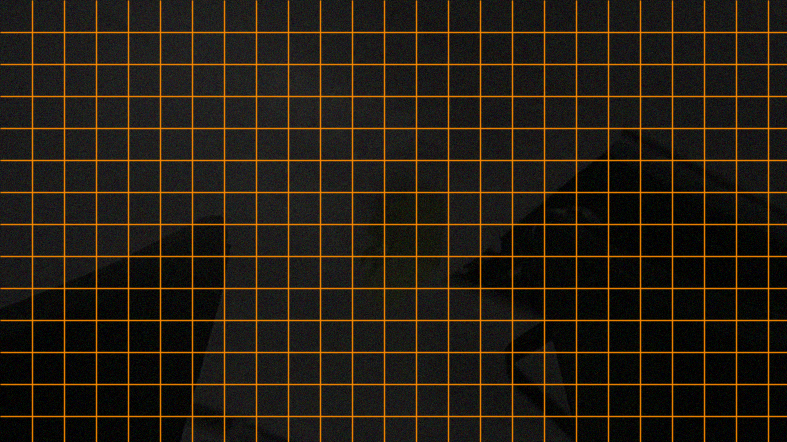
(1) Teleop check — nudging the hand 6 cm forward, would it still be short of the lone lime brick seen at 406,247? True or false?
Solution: False.
